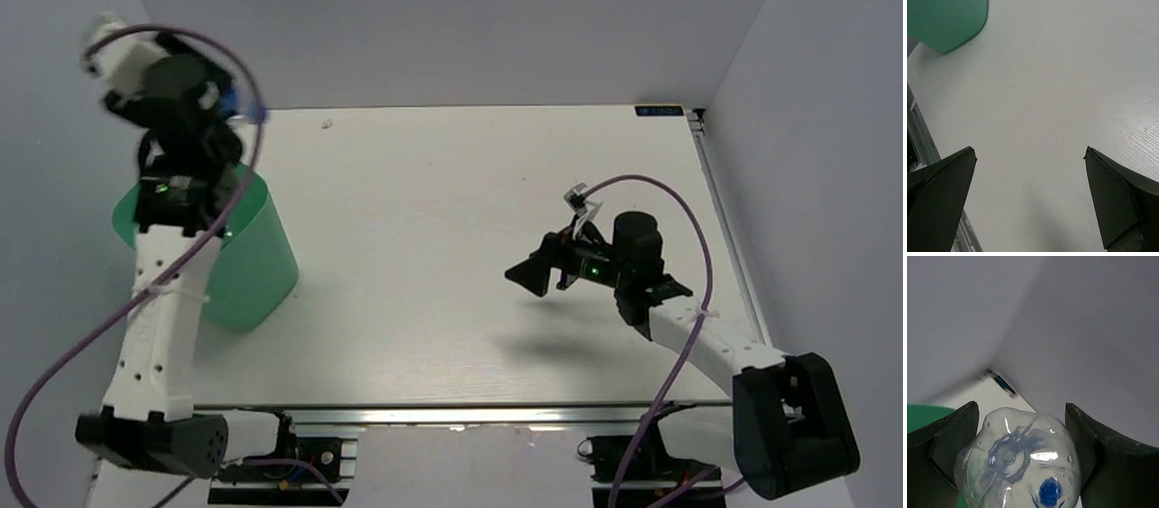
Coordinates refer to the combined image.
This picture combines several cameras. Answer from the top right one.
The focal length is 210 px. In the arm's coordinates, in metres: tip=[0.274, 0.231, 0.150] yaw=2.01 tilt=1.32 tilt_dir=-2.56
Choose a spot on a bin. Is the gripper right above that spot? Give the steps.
Bin: at (939, 21)
Spot straight below the gripper: (1085, 179)
Offset right in the image ≈ -0.263 m
Offset up in the image ≈ 0.336 m
Image right, in the arm's axes = (cos(yaw), sin(yaw)) = (cos(2.01), sin(2.01)) = (-0.425, 0.905)
Image up, in the arm's axes = (-sin(yaw), cos(yaw)) = (-0.905, -0.425)
Move = offset right × image right + offset up × image up = -0.263 × (-0.425, 0.905) + 0.336 × (-0.905, -0.425) = (-0.192, -0.381) m
Target = tip + move = (0.274, 0.231) + (-0.192, -0.381) = (0.082, -0.150) m
Length of the move = √((-0.192)² + (-0.381)²) = 0.427 m
Lined up (within 0.02 m)? 0.427 ≥ 0.02, so no
